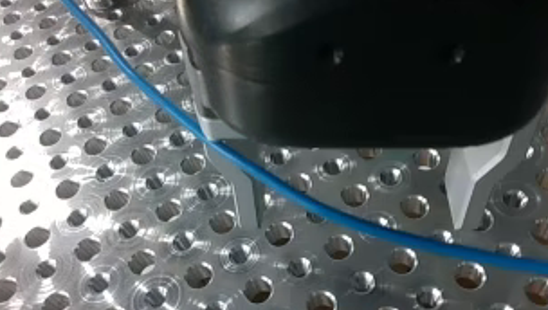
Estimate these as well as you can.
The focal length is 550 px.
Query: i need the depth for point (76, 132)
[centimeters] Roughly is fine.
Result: 22
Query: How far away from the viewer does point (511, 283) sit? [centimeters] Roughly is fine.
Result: 16
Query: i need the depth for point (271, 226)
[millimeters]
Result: 182
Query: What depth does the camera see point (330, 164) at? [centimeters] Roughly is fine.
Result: 19
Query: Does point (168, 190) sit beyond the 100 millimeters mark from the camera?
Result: yes
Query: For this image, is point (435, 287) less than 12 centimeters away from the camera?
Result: no
